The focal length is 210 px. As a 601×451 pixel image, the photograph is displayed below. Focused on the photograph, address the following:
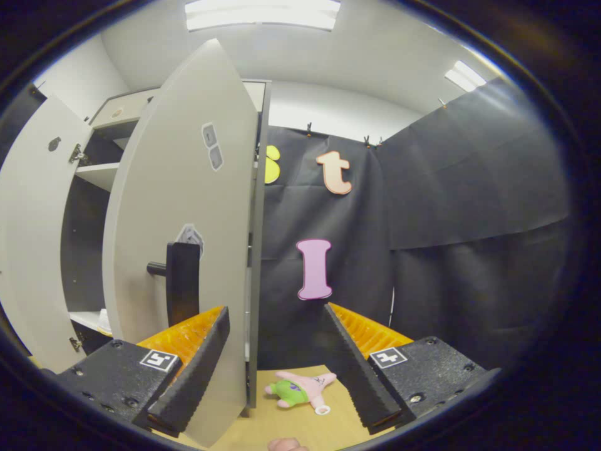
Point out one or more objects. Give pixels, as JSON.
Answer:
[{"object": "dark door handle", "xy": [179, 282]}, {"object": "plush toy", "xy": [302, 388]}]

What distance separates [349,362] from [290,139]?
1.14 metres

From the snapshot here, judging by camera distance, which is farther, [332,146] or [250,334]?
[332,146]

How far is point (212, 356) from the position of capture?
0.09m

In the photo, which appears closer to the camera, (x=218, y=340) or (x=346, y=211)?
(x=218, y=340)

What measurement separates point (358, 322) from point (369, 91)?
200.5cm

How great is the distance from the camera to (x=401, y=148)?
0.95 metres

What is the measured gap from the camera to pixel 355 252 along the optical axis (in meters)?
0.92

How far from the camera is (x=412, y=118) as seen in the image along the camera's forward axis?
4.651ft

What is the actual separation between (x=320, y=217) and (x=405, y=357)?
0.88 m

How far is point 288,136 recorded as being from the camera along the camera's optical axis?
1.03 m

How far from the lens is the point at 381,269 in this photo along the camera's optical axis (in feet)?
2.96

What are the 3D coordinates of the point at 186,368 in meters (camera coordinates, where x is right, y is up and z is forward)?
(-0.047, -0.072, 0.056)

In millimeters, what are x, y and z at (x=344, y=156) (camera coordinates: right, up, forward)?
(263, 445, 1067)

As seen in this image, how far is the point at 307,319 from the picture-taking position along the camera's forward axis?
803mm

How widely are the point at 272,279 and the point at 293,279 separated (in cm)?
8.9

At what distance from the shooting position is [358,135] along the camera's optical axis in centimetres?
117.3

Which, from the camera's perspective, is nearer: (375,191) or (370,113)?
(375,191)
